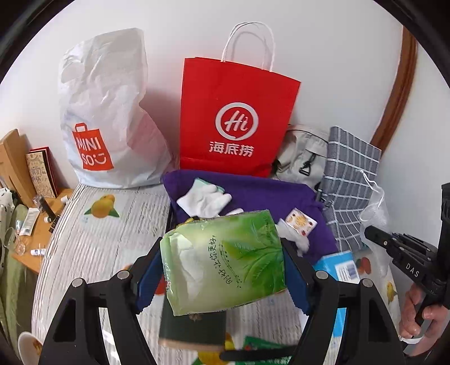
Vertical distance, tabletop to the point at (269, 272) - 19.1 cm
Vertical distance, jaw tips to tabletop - 16.4 cm
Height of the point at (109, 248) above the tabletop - 0.0 cm
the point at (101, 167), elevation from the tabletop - 8.4 cm
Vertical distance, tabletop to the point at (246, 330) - 0.0 cm
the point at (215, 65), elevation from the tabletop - 25.8 cm
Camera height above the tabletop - 28.1 cm
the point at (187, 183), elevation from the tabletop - 2.2 cm
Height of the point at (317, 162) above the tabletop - 9.7 cm
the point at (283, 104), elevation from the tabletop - 21.2 cm
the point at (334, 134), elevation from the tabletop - 18.9 cm
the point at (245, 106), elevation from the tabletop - 18.9 cm
